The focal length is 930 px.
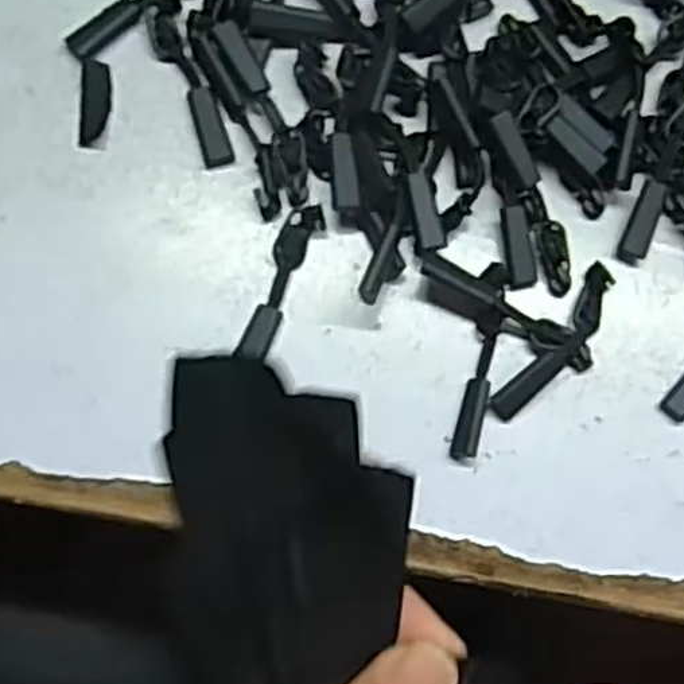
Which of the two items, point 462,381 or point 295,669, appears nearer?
point 295,669

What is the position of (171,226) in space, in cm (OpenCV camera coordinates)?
(-5.0, -3.4, 29.3)

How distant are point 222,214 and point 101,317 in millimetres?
47

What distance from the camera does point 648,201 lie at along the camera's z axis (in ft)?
0.927

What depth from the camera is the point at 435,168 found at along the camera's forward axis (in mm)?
294

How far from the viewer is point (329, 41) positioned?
0.979 feet

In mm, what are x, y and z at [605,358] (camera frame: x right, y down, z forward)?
(82, 5, 281)

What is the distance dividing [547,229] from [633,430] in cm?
6.7

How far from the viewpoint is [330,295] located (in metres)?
0.287

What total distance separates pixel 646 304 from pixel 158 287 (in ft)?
0.491

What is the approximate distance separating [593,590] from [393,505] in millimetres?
114

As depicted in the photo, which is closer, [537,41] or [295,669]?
[295,669]

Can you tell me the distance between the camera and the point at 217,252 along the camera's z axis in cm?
29.0

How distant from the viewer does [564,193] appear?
0.962 feet

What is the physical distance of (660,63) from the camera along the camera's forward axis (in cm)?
29.7

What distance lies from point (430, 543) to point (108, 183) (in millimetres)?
144

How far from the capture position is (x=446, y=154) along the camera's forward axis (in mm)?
296

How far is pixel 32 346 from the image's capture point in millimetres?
288

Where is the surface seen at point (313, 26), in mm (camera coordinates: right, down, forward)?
(-7, -96, 299)
